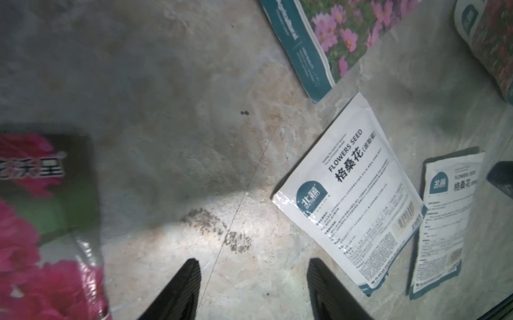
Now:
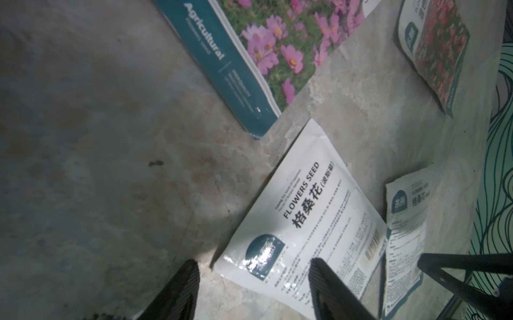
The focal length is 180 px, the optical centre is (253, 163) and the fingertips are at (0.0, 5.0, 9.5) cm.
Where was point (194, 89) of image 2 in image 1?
[273, 62]
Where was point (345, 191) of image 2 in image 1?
[383, 159]
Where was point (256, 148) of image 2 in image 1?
[311, 111]
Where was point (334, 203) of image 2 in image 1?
[373, 167]
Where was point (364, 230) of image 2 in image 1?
[399, 199]
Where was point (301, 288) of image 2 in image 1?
[337, 233]
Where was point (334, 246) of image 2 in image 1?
[369, 205]
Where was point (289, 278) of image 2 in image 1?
[328, 222]
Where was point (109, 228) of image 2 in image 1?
[214, 153]
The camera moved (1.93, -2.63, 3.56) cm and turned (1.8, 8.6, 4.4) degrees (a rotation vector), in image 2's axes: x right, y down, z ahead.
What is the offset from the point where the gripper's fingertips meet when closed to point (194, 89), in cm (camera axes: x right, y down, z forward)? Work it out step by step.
In image 1: (273, 62)
Lens distortion: small
Without the rotation = (273, 62) rotated by (-1.8, -8.6, -4.4) degrees = (238, 69)
Parallax in x = 238 - 194 = 44 px
Pixels from centre = 238 - 253 = -15 px
Depth = (focal length * move right - pixels from centre * move ahead) / parallax = (180 * 1.93 - (-15) * 3.56) / 44 = (347.4 - (-53.4)) / 44 = 400.8 / 44 = 9.1 cm
Right of the camera ≈ -3.0 cm
Down from the camera ≈ -3.5 cm
From the fingertips = (right, down, depth) - fingertips = (-3.0, -3.5, 9.1) - (0.0, 5.0, 9.5) = (-3.0, -8.5, -0.4) cm
Is that point where the fingertips would close? no
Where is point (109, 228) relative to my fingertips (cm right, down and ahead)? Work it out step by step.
In image 1: (214, 153)
Lens distortion: small
Without the rotation = (214, 153) rotated by (-1.8, -8.6, -4.4) degrees = (184, 163)
Parallax in x = 184 - 109 = 75 px
Pixels from centre = 184 - 253 = -69 px
Depth = (focal length * move right - pixels from centre * move ahead) / parallax = (180 * 1.93 - (-69) * 3.56) / 75 = (347.4 - (-245.64)) / 75 = 593.04 / 75 = 7.9 cm
Right of the camera ≈ -6.3 cm
Down from the camera ≈ 2.7 cm
From the fingertips = (right, down, depth) - fingertips = (-6.3, 2.7, 7.9) - (0.0, 5.0, 9.5) = (-6.3, -2.3, -1.6) cm
Is that point where the fingertips would close? no
